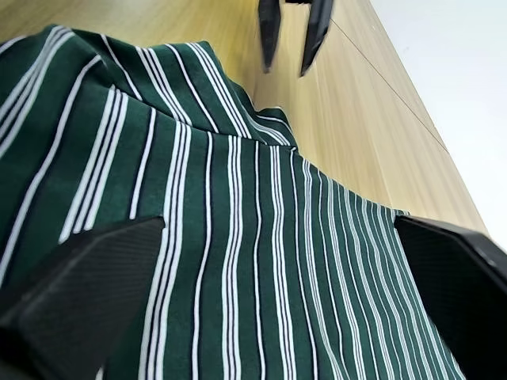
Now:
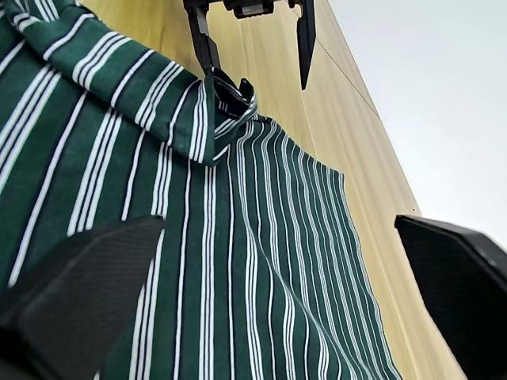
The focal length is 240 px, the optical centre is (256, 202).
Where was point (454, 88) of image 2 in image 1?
out of view
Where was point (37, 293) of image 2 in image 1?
on the gripper
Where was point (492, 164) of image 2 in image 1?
out of view
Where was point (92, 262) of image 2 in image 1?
on the gripper
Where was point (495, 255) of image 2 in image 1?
on the gripper
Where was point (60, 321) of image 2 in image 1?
on the gripper
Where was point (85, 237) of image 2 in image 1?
on the gripper
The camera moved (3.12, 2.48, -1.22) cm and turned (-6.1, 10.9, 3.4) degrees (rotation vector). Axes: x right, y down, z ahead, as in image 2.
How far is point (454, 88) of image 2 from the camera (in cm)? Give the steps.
Match in image 1: out of view, so can't triangulate
Depth by eye ≈ 66.7 cm
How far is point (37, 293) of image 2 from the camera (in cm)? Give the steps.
Match in image 1: it moves with the camera, so can't triangulate
Depth by eye ≈ 4.9 cm
